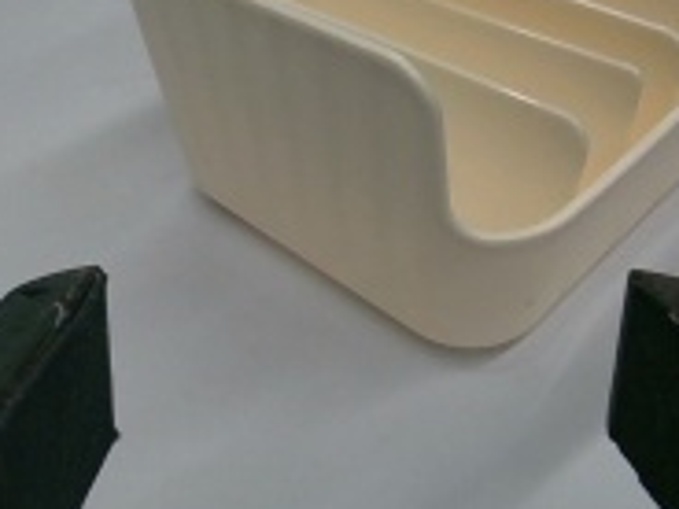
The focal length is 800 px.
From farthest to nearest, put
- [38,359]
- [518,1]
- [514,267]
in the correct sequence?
[518,1]
[514,267]
[38,359]

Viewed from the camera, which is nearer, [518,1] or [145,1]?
[145,1]

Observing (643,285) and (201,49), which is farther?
(201,49)

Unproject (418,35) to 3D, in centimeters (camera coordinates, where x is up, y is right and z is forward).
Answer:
(6.5, 2.3, 24.3)

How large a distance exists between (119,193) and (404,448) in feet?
0.452

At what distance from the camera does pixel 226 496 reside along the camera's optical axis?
0.624 ft

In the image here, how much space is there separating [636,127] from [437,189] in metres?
0.079

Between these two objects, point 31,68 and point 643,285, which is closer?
point 643,285

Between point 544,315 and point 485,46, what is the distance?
77mm

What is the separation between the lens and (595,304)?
9.05 inches

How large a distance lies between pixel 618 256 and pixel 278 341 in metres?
0.104

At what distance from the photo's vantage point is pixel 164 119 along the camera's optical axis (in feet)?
1.006

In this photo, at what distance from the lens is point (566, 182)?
19.6 centimetres

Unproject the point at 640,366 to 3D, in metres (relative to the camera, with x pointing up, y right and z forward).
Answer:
(-0.014, 0.036, 0.098)

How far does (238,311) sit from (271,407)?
0.117 feet

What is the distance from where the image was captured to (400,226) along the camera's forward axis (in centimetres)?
19.1

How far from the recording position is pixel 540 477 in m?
0.191

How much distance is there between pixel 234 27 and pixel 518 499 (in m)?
0.129

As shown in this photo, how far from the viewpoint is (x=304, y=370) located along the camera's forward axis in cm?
21.6

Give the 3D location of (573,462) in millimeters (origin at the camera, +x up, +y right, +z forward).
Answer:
(-50, 56, 194)

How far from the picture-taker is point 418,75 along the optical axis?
0.157 m

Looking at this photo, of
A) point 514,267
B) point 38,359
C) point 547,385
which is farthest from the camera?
point 547,385

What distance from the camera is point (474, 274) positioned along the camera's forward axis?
0.619 ft
